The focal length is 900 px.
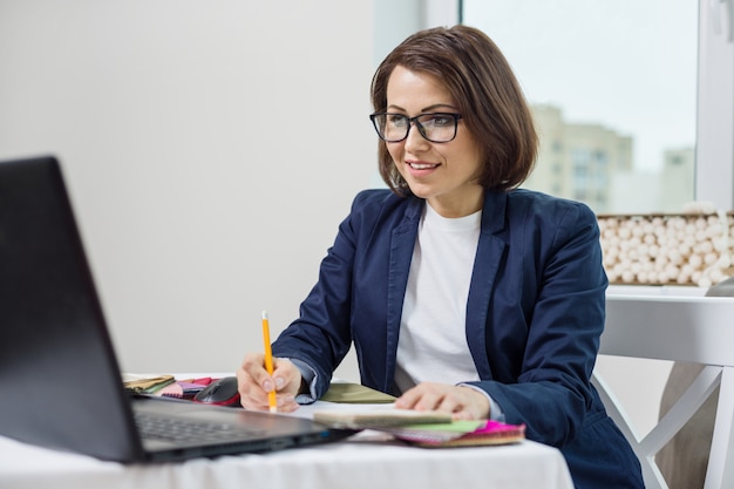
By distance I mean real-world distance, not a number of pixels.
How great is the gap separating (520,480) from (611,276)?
168cm

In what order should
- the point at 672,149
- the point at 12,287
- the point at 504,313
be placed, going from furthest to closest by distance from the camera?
the point at 672,149 → the point at 504,313 → the point at 12,287

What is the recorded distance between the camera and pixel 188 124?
285 centimetres

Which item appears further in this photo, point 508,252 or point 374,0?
point 374,0

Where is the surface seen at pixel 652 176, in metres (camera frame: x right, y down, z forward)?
(0.84, -0.20, 2.63)

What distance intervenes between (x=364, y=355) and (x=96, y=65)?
1725 mm

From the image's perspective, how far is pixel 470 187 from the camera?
163cm

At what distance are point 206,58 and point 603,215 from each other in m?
1.31

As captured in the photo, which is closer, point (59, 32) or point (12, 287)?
point (12, 287)

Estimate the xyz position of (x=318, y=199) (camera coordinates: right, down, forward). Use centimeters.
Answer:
(-15, -14, 273)

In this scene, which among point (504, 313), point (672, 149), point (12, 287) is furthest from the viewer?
point (672, 149)

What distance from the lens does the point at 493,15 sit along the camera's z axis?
2.92m

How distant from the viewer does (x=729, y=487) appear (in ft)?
4.50

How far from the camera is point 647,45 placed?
262cm

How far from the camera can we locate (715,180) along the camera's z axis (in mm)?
2516

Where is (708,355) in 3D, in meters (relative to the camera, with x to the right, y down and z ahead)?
(0.55, 0.18, 1.44)

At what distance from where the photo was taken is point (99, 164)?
2928mm

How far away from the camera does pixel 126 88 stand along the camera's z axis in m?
2.89

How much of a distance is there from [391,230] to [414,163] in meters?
0.17

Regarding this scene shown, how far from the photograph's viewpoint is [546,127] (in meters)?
2.80

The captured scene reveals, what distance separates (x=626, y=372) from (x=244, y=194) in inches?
49.4

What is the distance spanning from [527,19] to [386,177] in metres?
1.30

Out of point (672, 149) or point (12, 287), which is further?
point (672, 149)
